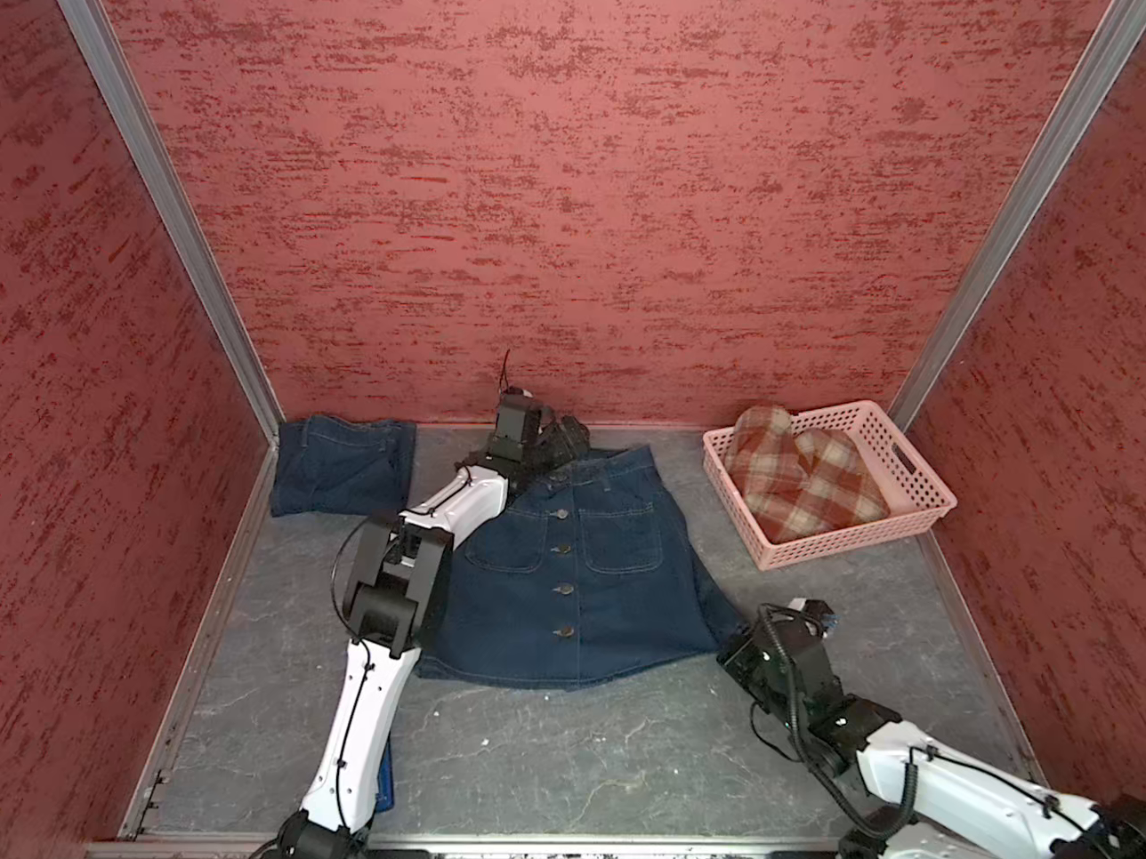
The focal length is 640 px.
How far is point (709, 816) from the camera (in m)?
0.81
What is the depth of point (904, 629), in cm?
98.4
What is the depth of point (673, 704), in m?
0.90
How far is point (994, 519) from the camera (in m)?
1.00
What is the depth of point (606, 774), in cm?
84.0
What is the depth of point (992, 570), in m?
1.01
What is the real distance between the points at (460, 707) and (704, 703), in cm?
34.1
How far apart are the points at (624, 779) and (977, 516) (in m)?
0.71
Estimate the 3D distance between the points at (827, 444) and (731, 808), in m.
0.65
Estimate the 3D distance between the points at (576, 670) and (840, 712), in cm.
36.7
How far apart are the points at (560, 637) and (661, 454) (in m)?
0.43
